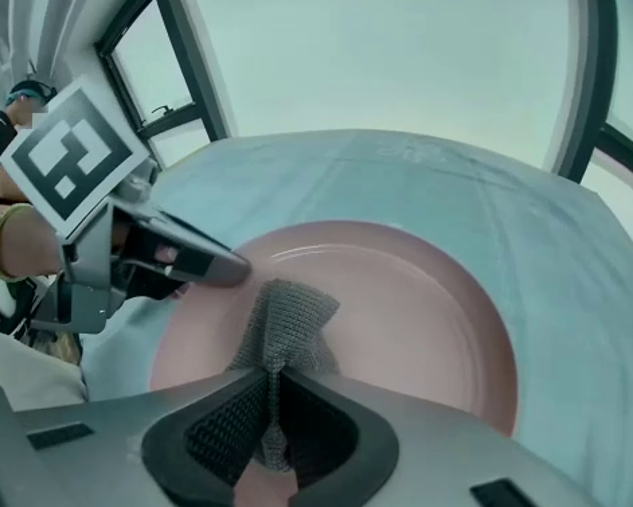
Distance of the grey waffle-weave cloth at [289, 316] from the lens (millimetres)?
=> approx. 110 mm
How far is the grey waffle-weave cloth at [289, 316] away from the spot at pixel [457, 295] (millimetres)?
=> approx. 141 mm
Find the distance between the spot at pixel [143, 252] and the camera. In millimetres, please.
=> approx. 106 mm
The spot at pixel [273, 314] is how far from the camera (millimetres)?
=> approx. 108 mm
